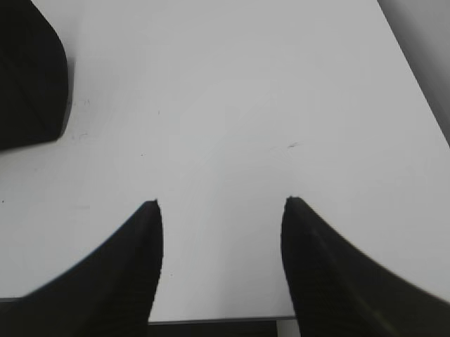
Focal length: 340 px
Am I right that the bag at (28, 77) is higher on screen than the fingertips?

Yes.

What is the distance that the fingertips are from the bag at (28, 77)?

Measured from the fingertips, the bag at (28, 77) is 328 millimetres away.

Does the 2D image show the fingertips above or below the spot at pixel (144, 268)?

The fingertips appear above the spot at pixel (144, 268) in the 2D image.

